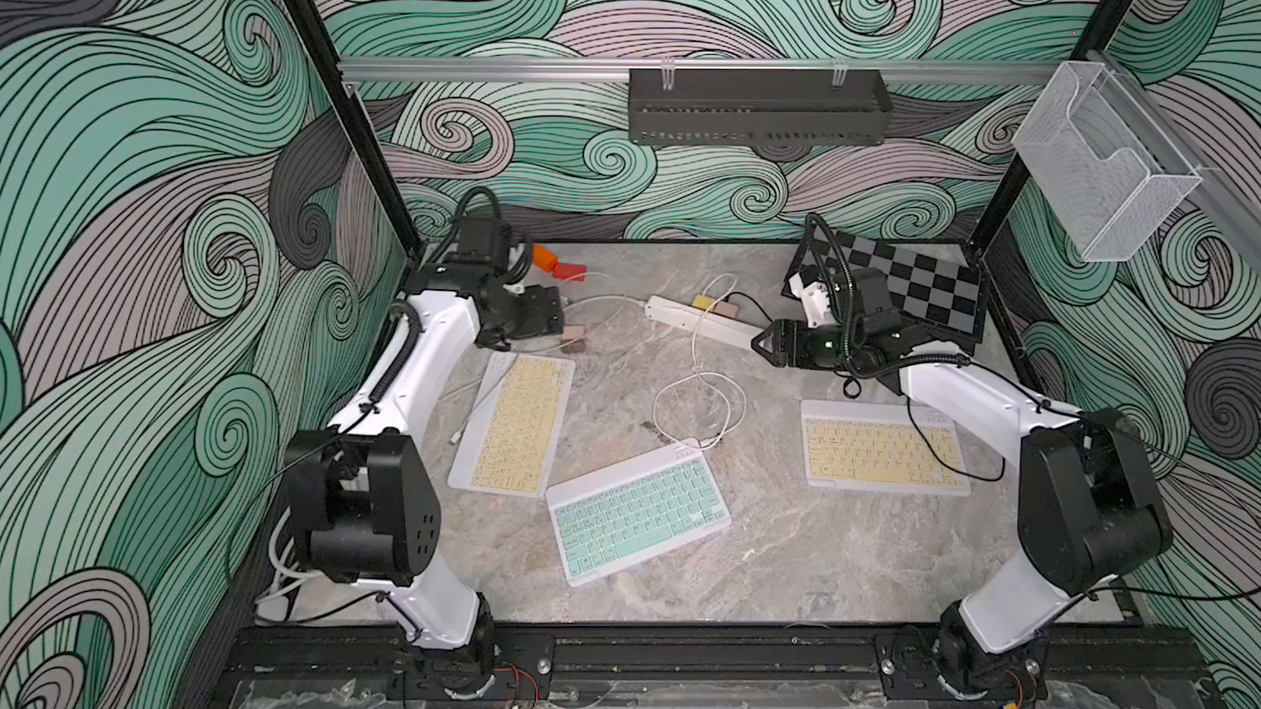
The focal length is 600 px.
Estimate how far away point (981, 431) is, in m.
0.558
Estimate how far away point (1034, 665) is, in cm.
74.3
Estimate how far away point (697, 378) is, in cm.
102.6
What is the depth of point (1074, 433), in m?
0.497
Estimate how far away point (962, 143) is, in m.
1.106
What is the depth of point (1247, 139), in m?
0.705
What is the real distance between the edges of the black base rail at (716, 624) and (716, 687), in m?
0.068
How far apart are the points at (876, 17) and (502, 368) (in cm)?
82.9
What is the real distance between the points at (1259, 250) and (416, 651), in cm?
101.7
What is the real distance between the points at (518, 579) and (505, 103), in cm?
76.5
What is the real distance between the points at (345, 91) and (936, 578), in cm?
117.3
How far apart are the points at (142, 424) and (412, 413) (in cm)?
37.9
